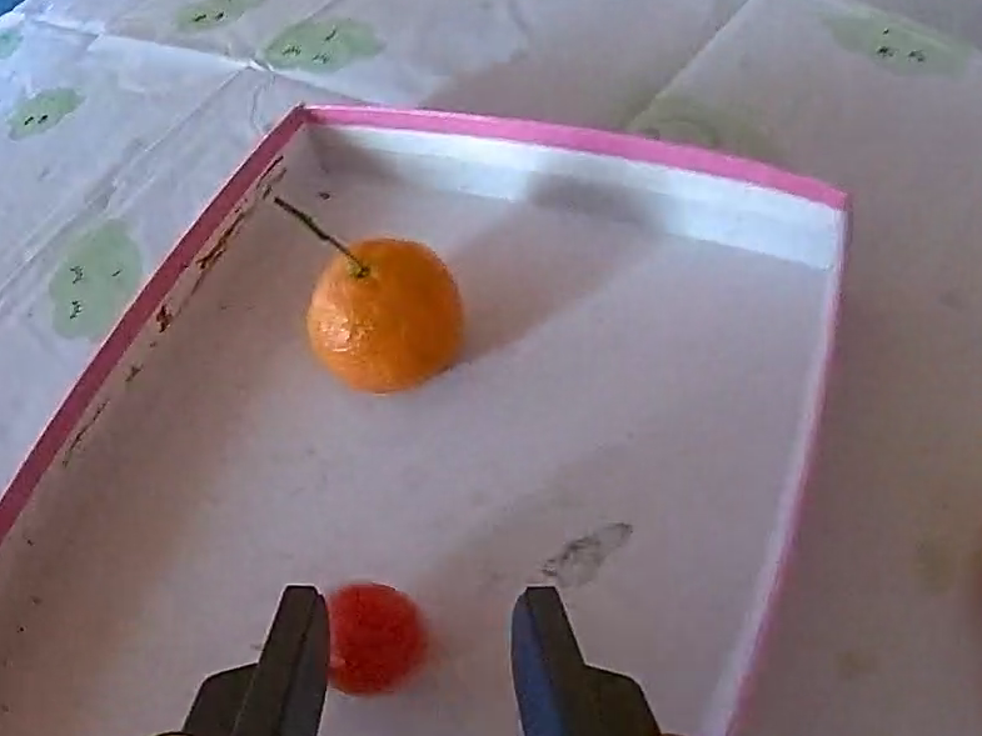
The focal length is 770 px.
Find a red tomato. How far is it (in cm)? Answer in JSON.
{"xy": [375, 622], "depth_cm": 16.0}
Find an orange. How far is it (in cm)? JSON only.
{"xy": [383, 324], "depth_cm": 19.0}
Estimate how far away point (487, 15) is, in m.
0.31
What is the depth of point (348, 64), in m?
0.31
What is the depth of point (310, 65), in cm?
31.9
